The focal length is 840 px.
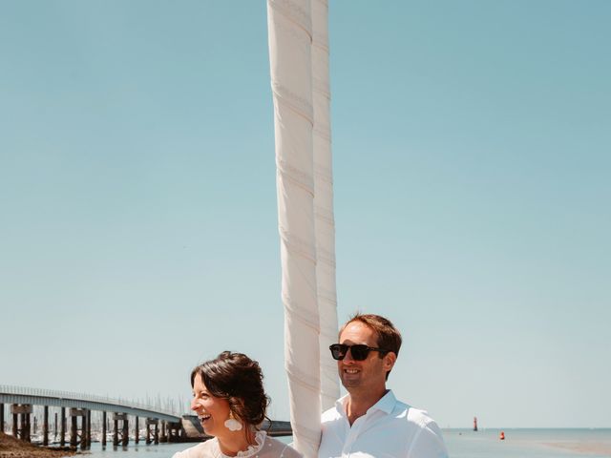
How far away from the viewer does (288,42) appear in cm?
487

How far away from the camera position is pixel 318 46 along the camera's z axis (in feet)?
20.7

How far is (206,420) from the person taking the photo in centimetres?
381

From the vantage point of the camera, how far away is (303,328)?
4723mm

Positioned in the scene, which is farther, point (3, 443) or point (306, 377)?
point (3, 443)

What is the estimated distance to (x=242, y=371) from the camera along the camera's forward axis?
3848 mm

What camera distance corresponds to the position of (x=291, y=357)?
4707mm

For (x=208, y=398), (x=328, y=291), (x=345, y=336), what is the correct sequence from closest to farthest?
(x=208, y=398), (x=345, y=336), (x=328, y=291)

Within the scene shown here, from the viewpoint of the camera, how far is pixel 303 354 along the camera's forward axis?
4707mm

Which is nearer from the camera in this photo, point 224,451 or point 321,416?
point 224,451

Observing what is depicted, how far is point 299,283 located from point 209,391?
1090 millimetres

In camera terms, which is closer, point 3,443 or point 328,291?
point 328,291

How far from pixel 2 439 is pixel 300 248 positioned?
54051 mm

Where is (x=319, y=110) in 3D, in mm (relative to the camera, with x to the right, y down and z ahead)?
(103, -884, 6242)

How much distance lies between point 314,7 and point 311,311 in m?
2.51

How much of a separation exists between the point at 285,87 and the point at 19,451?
2066 inches

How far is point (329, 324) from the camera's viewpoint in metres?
5.67

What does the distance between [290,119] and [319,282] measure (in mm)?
1355

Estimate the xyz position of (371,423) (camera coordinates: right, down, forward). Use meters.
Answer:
(0.35, 1.02, 4.42)

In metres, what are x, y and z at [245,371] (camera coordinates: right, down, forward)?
(-0.27, 0.66, 3.86)

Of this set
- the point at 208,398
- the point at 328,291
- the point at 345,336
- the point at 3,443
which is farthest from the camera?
the point at 3,443

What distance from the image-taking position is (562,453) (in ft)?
235

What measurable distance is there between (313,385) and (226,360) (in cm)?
102
